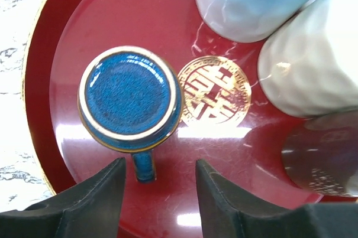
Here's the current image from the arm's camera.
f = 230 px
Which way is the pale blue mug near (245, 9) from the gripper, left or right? Right, judging by the image.
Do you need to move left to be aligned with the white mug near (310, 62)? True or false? false
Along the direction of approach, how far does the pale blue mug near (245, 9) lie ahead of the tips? 3.8 in along the approach axis.
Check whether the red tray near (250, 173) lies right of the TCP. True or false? true
